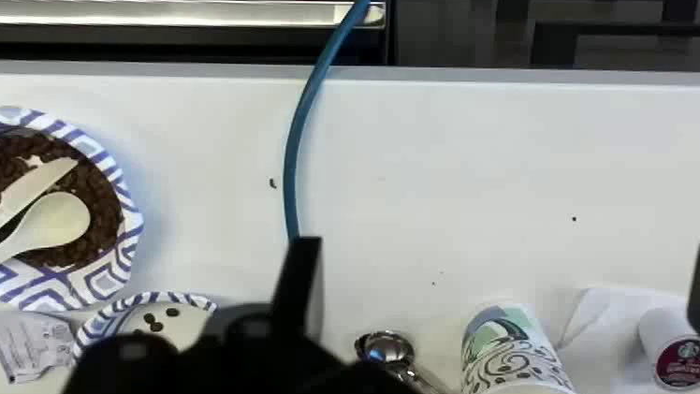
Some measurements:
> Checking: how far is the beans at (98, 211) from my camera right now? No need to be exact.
The beans at (98, 211) sits about 495 millimeters away.
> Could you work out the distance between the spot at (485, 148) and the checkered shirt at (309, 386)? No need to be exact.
I can't see the checkered shirt here.
